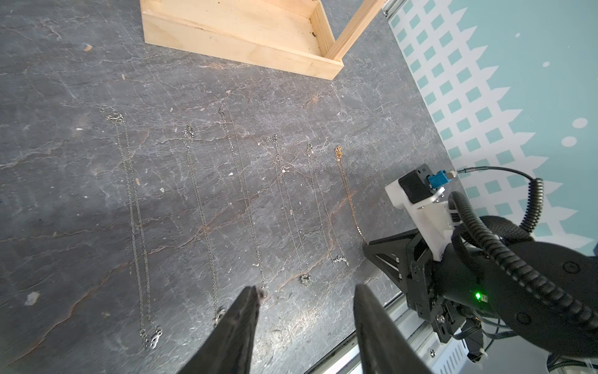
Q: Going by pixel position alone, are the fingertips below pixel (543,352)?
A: no
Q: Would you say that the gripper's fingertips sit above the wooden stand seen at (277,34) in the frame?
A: no
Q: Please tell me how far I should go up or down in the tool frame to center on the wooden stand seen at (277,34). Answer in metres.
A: 0.139 up
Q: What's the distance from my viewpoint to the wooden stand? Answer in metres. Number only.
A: 0.373
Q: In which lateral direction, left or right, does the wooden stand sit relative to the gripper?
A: left
